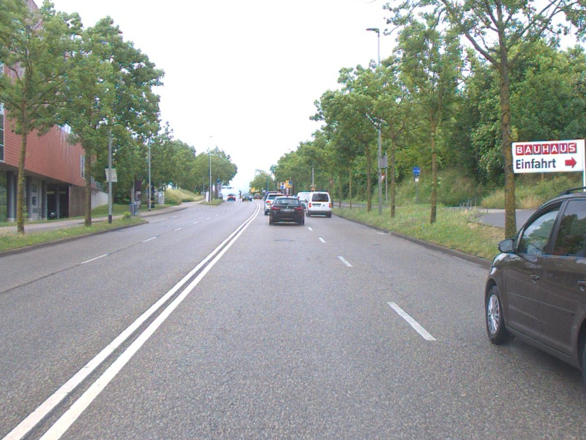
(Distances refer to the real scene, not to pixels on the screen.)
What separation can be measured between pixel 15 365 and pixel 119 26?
32.8 m

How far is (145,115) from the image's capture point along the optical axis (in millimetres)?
39107

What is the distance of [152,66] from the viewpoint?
1514 inches

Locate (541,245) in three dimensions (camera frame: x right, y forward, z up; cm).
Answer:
(227, 709, -22)

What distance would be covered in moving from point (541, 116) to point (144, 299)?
133ft

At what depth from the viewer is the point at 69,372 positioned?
685cm

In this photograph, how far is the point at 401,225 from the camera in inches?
1297

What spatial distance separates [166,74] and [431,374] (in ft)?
116

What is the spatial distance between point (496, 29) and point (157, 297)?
1208cm

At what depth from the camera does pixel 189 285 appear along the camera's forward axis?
43.6ft

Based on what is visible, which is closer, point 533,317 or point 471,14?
point 533,317

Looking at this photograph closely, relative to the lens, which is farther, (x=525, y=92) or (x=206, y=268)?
(x=525, y=92)

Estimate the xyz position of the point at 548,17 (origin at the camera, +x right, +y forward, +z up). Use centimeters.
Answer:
(611, 1833, 461)

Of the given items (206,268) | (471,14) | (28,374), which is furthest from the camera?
(471,14)

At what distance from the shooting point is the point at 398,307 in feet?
36.1

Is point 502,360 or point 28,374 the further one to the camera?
point 502,360

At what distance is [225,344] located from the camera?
26.3ft

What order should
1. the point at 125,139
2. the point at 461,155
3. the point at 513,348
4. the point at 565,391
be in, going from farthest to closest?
1. the point at 125,139
2. the point at 461,155
3. the point at 513,348
4. the point at 565,391

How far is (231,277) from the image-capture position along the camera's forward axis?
1477 cm

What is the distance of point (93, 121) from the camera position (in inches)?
1430

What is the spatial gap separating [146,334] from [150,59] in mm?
31575

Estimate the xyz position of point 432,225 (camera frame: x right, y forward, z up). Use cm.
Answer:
(512, 2846, -20)

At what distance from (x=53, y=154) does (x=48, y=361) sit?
69409 mm
